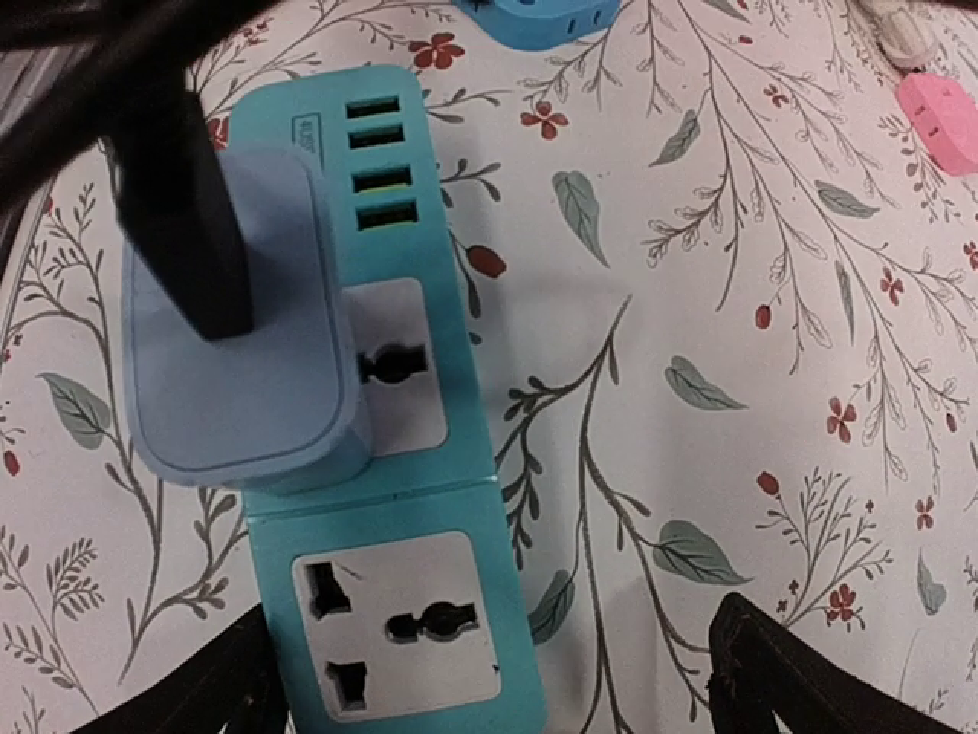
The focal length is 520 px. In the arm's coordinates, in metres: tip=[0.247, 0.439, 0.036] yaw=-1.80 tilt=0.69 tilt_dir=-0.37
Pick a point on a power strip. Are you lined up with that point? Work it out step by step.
Power strip: at (391, 600)
Where the gripper would land, going straight down: (497, 632)
Offset right in the image ≈ -0.020 m
Offset up in the image ≈ 0.009 m
Image right, in the arm's axes = (cos(yaw), sin(yaw)) = (cos(-1.80), sin(-1.80)) = (-0.227, -0.974)
Image up, in the arm's axes = (-sin(yaw), cos(yaw)) = (0.974, -0.227)
Move = offset right · image right + offset up · image up = -0.020 · (-0.227, -0.974) + 0.009 · (0.974, -0.227) = (0.013, 0.017) m
Goal = tip + move = (0.247, 0.439) + (0.013, 0.017) = (0.260, 0.456) m
Distance to move = √(0.013² + 0.017²) = 0.021 m
Lined up (within 0.02 m)? 0.021 ≥ 0.02, so no
